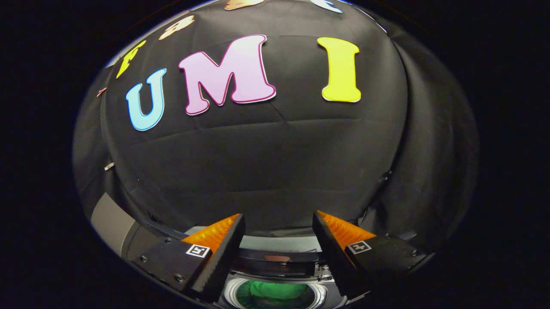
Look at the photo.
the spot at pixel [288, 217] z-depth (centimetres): 75.9
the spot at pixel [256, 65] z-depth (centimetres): 34.4
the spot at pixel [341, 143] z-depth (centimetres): 50.4
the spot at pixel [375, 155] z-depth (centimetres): 53.8
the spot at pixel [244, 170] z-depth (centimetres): 56.1
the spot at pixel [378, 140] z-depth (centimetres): 49.7
